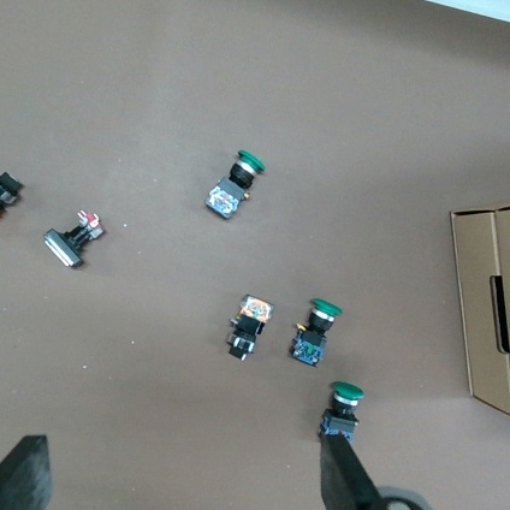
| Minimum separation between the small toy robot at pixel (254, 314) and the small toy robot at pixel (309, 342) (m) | 0.040 m |
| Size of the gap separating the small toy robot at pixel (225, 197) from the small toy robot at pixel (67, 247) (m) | 0.127 m |
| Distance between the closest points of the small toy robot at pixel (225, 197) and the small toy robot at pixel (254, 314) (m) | 0.095 m |
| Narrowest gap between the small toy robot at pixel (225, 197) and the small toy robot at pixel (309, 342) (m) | 0.144 m |
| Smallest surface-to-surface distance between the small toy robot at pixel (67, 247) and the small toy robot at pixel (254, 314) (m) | 0.187 m |
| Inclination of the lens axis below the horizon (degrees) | 83° |
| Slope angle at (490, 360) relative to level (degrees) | 89° |
